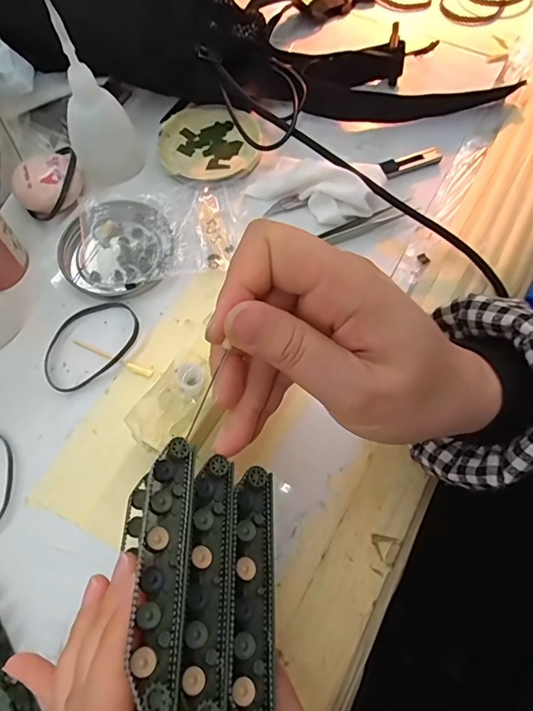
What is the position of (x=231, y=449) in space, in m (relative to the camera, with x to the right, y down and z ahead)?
(-0.015, 0.039, 0.185)

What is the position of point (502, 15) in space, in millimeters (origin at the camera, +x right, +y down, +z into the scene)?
(210, -304, 437)

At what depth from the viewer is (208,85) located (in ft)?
1.14

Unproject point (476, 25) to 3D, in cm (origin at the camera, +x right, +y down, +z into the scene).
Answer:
(18.7, -29.5, 43.6)

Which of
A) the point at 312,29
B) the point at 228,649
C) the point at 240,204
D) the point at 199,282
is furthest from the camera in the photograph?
the point at 312,29

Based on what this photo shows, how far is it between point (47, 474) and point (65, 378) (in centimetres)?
6.1

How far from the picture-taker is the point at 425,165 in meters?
0.36

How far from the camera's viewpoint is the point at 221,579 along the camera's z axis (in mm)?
160

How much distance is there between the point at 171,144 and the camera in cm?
36.5

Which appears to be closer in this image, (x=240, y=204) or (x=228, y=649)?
(x=228, y=649)

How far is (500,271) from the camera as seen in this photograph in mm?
309

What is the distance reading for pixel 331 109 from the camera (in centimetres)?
37.0

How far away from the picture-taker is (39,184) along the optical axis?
0.32 m

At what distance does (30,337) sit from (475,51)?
0.44m

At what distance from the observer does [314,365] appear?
167 mm

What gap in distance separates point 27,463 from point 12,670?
0.11m

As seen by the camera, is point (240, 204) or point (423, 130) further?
point (423, 130)

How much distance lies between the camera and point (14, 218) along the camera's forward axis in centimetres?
32.7

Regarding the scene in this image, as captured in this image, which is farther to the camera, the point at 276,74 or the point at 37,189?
the point at 276,74

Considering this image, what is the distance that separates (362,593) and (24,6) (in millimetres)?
458

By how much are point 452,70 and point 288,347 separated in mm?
375

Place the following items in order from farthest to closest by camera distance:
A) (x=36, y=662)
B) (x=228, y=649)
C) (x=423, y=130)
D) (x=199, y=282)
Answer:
(x=423, y=130) → (x=199, y=282) → (x=36, y=662) → (x=228, y=649)

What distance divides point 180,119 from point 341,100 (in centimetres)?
12.6
